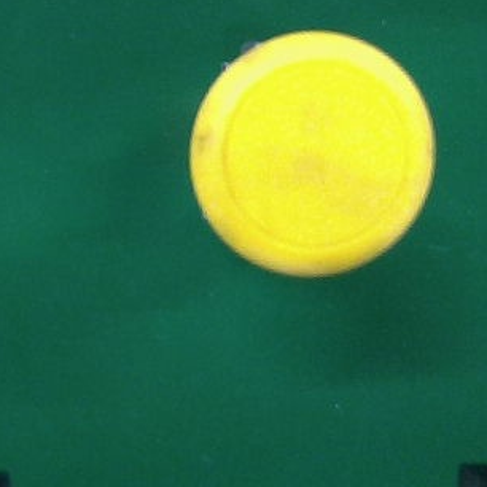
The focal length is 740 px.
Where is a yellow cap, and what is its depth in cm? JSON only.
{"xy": [312, 150], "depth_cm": 15.2}
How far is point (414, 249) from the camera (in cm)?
19.1
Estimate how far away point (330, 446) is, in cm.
19.8
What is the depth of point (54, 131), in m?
0.186
